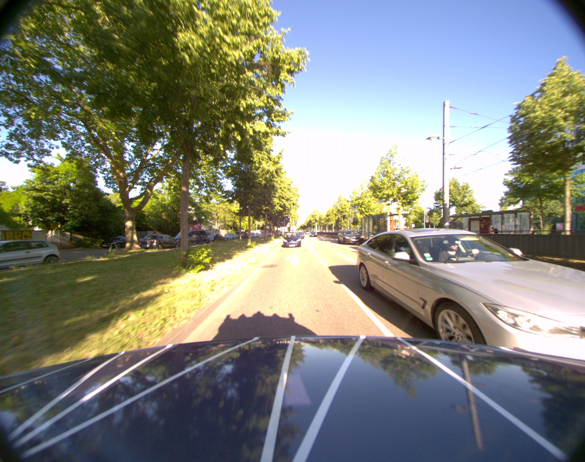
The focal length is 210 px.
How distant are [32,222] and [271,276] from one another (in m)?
28.7

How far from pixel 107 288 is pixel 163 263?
4.21 m

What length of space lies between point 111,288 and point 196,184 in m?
13.2

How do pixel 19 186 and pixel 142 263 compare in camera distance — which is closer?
pixel 142 263

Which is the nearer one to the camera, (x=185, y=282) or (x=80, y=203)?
(x=185, y=282)

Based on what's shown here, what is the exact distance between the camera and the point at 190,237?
22852mm

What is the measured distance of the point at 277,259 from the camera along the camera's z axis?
1232 centimetres

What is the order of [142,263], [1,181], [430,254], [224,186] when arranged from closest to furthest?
[430,254] → [142,263] → [224,186] → [1,181]

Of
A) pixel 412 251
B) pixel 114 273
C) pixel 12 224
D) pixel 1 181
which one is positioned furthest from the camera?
pixel 1 181

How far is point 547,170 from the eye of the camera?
7.34 meters

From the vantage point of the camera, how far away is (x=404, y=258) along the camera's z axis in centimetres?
500

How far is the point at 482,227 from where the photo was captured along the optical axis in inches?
872

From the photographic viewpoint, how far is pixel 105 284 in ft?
19.9

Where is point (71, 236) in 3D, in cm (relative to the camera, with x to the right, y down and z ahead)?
(-2396, 36, 2219)

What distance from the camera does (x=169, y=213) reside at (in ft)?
115

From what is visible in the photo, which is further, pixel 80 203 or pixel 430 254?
pixel 80 203

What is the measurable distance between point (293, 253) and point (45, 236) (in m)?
24.9

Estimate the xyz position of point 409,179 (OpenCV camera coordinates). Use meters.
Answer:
(9.46, -4.40, 16.75)

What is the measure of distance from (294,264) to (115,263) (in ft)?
27.2

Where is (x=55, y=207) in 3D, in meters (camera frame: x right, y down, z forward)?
(-22.79, -2.50, 19.66)

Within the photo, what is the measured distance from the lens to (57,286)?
5651mm

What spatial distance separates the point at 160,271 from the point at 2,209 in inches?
1234

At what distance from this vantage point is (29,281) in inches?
249
